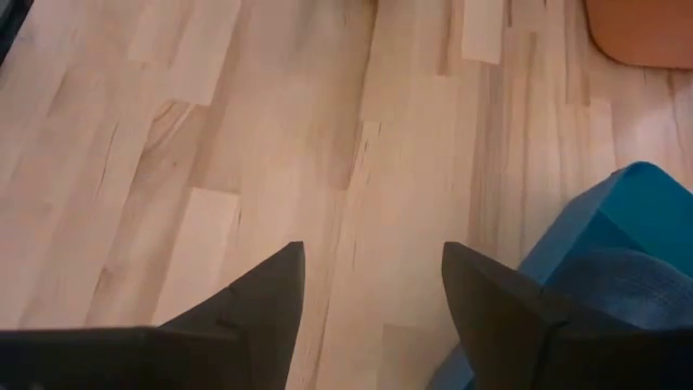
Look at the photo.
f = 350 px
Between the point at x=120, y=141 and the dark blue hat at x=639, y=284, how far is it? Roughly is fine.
Approx. 0.43 m

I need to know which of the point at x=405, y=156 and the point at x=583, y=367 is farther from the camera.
The point at x=405, y=156

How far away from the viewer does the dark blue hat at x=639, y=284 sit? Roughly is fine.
Approx. 0.25 m

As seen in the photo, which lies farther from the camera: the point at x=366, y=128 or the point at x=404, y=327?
The point at x=366, y=128

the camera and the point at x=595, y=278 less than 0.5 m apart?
Yes

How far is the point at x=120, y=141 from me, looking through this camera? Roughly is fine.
Approx. 0.31 m

